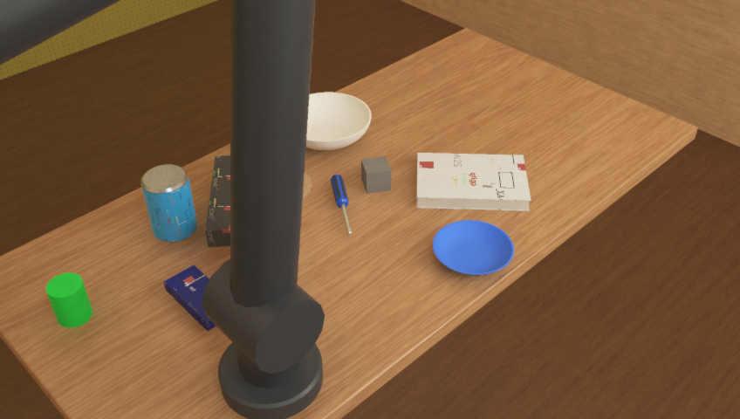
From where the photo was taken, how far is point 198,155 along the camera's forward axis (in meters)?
3.100

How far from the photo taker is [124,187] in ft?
9.666

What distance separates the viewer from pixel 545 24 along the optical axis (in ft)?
11.657

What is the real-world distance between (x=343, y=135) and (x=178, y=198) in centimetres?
39.7

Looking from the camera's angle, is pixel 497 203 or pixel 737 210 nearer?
pixel 497 203

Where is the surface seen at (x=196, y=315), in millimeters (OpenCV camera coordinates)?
(-253, 155, 1143)

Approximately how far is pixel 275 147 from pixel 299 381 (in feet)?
1.188

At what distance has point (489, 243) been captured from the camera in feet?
4.184

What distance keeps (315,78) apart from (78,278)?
252.3 cm

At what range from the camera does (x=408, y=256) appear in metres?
1.261

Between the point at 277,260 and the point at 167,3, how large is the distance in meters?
3.419

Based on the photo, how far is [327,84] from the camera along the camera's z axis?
351.9 centimetres

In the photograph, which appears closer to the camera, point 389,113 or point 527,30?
point 389,113

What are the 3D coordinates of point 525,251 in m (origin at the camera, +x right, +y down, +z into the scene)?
(0.252, 0.068, 1.267)

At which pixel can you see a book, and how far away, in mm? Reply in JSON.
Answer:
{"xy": [472, 182], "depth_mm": 1372}

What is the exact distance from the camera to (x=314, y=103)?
1.562m

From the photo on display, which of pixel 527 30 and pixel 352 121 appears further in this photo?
pixel 527 30

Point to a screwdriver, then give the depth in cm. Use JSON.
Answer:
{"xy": [341, 198], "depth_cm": 134.2}

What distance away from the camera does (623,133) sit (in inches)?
60.06
